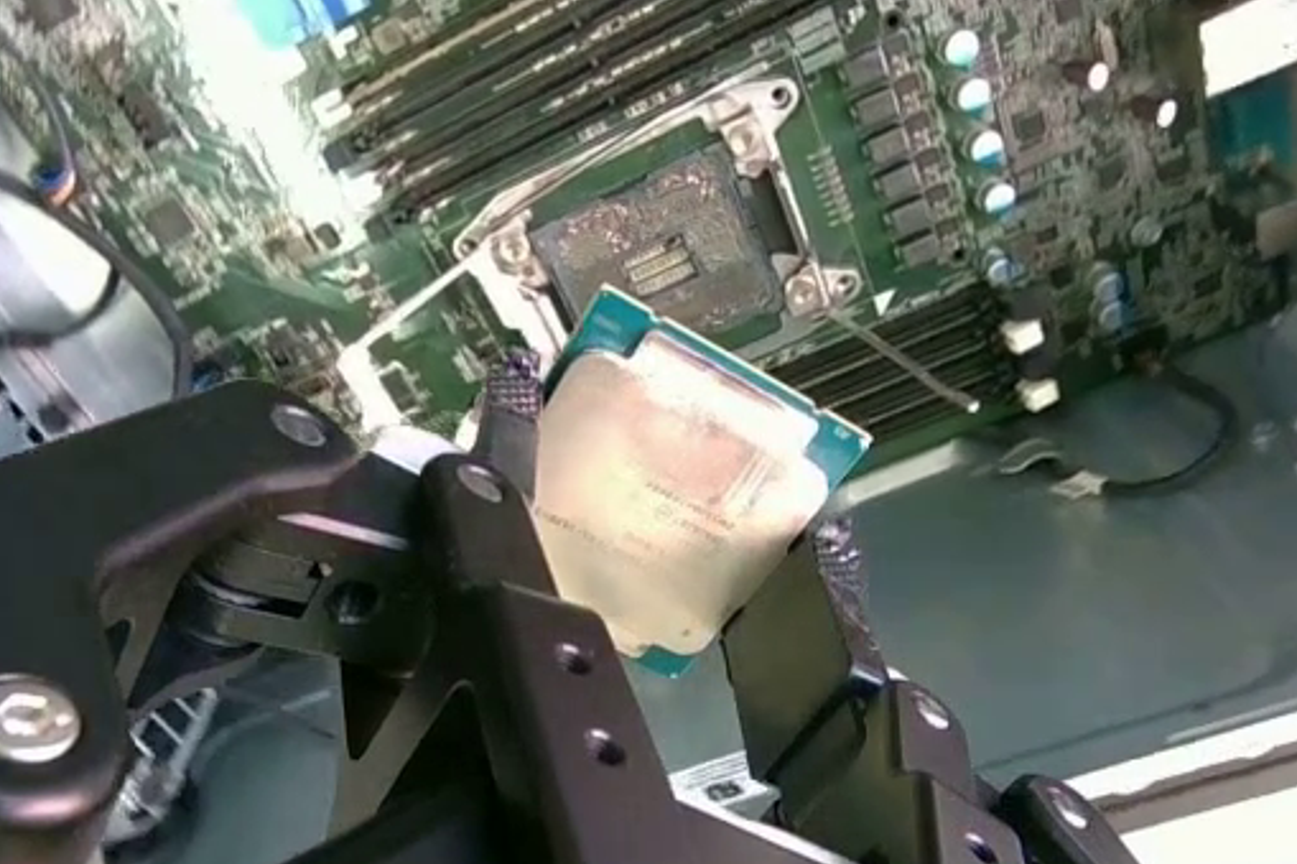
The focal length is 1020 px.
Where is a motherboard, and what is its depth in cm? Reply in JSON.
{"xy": [383, 174], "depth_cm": 26.7}
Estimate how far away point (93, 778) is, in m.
0.06
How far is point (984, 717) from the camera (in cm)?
23.4
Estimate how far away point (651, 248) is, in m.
0.29
